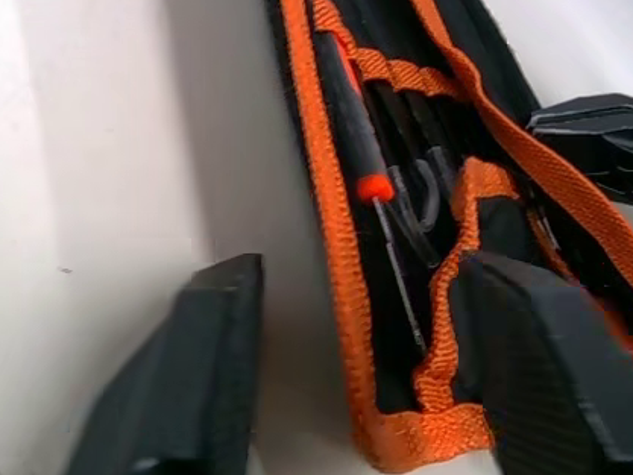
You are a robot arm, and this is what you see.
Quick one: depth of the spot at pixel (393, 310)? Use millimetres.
about 115 mm
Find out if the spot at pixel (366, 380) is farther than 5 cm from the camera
yes
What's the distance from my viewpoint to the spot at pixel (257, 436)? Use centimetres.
about 9.6 cm
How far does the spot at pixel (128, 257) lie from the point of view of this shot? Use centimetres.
about 10.0 cm
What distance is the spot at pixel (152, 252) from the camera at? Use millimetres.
about 103 mm
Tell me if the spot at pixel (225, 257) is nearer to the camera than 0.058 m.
no
